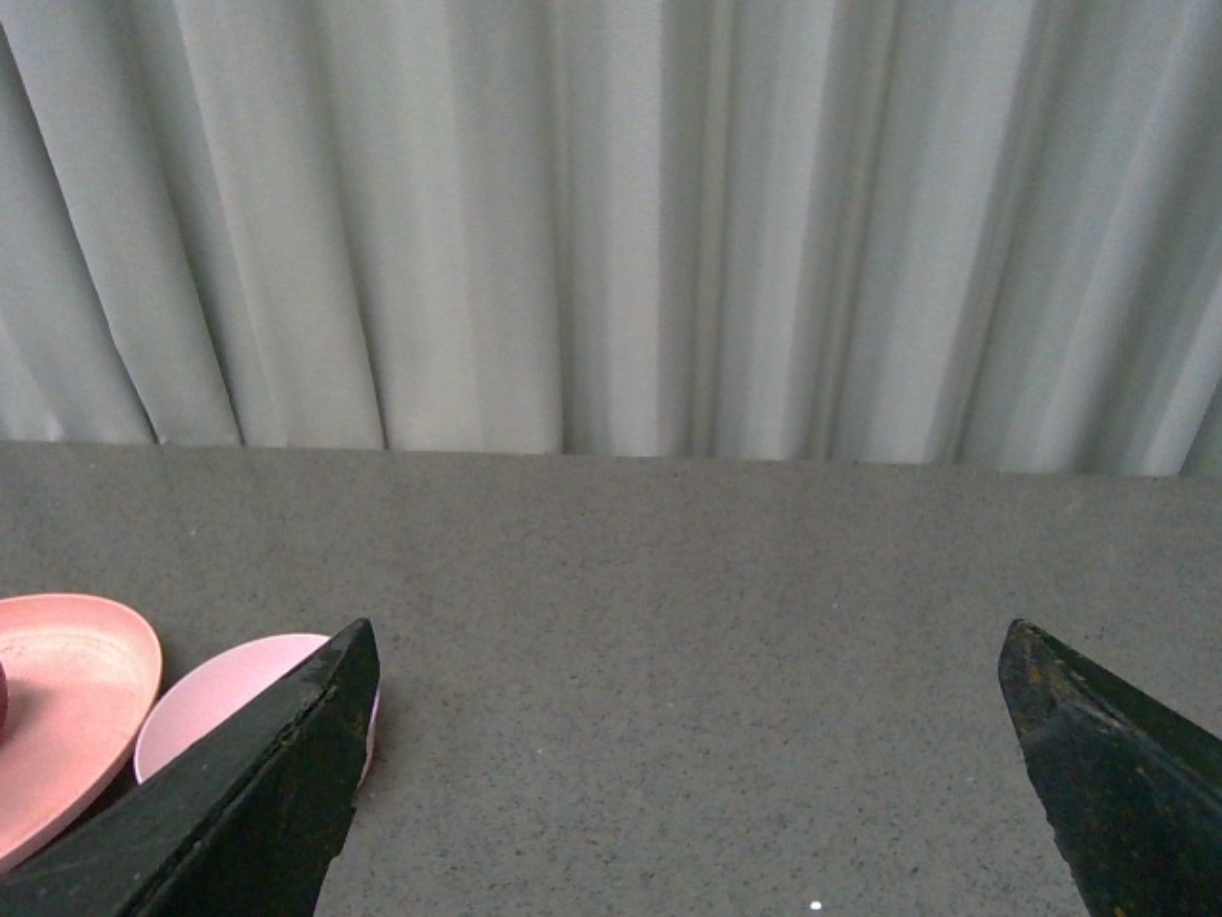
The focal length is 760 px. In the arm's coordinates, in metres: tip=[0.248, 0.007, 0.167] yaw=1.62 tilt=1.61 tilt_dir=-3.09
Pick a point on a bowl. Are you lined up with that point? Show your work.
Bowl: pixel (235, 677)
Going straight down, the gripper lands: below the image
Offset right in the image: about -0.231 m
Offset up in the image: about 0.248 m
Image right, in the arm's axes = (cos(yaw), sin(yaw)) = (cos(1.62), sin(1.62)) = (-0.049, 0.999)
Image up, in the arm's axes = (-sin(yaw), cos(yaw)) = (-0.999, -0.049)
Move = offset right * image right + offset up * image up = -0.231 * (-0.049, 0.999) + 0.248 * (-0.999, -0.049) = (-0.236, -0.243) m
Goal = tip + move = (0.248, 0.007) + (-0.236, -0.243) = (0.012, -0.236) m
Distance to move = sqrt((-0.236)^2 + (-0.243)^2) = 0.339 m
Lined up (within 0.02 m)? 0.339 >= 0.02, so no
